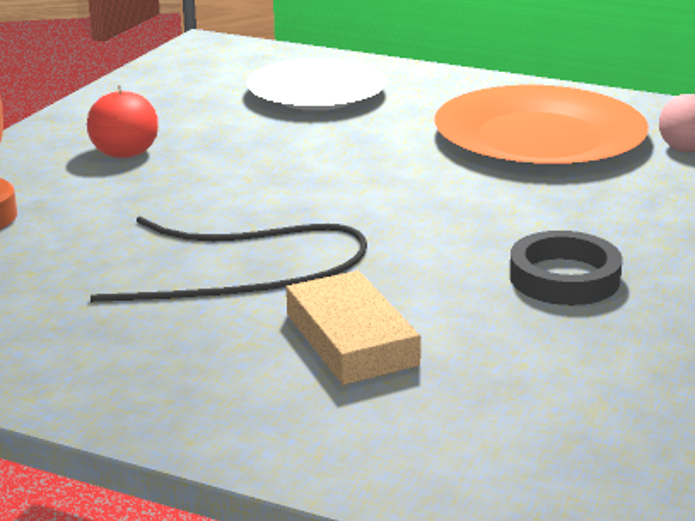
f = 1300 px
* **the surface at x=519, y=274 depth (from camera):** 1.17 metres.
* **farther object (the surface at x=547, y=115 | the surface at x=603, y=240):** The surface at x=547, y=115.
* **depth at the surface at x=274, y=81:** 1.66 metres.
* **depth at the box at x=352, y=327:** 1.07 metres.
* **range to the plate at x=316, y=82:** 1.67 metres.
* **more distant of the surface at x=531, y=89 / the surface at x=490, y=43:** The surface at x=490, y=43.
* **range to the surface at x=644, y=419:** 1.00 metres.
